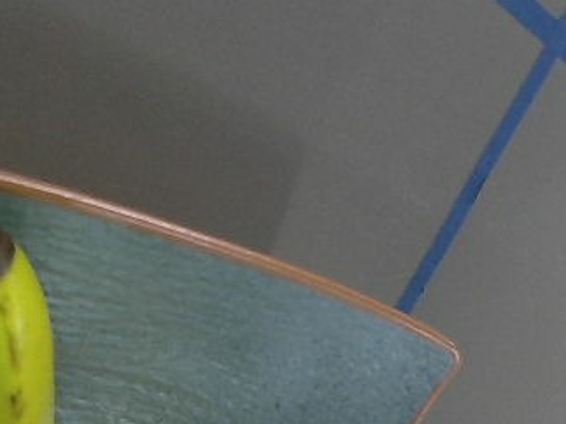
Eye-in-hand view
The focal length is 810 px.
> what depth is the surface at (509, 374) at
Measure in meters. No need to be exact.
0.40 meters.
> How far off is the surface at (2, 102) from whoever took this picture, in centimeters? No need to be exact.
22 centimeters.
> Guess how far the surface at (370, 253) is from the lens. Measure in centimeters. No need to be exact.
32 centimeters.
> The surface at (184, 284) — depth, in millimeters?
208 millimeters.
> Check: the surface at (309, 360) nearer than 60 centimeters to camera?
Yes.
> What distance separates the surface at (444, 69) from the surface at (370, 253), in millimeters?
74 millimeters.
